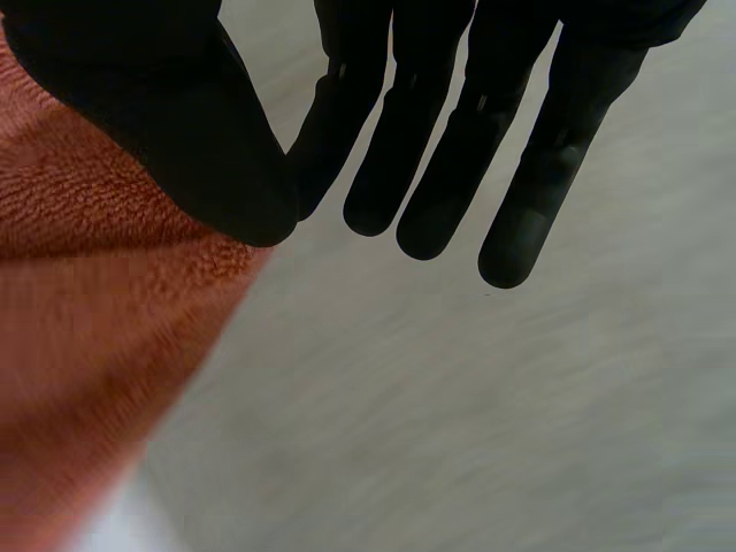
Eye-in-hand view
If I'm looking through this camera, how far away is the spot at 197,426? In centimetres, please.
53.2 cm
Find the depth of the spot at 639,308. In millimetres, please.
555 mm
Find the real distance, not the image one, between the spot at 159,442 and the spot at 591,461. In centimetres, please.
52.2 cm
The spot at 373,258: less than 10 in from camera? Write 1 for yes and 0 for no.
0
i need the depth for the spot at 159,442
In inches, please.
20.8 in
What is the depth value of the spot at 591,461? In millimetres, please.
552 mm
